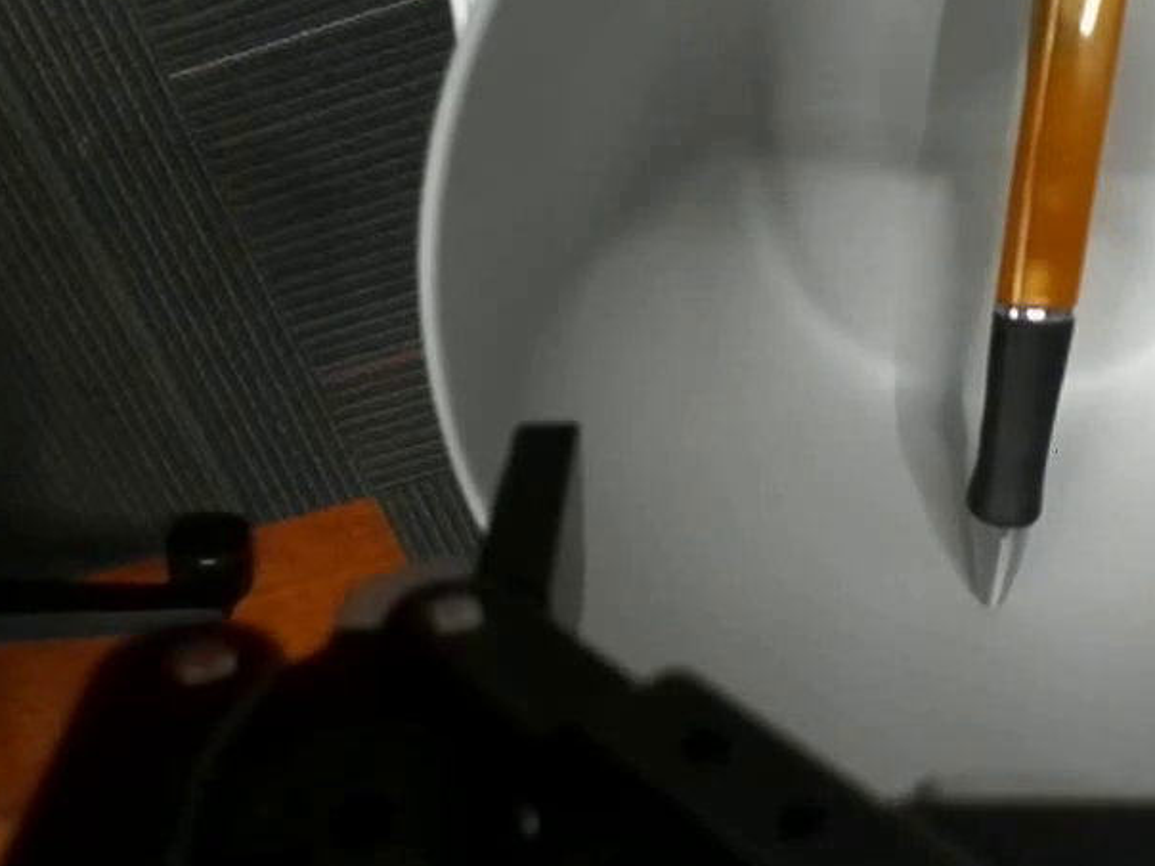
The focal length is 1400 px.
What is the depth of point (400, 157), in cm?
100.6
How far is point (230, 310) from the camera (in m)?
1.066
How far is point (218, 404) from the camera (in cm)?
110.6
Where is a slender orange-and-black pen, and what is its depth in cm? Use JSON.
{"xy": [1075, 96], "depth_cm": 20.0}
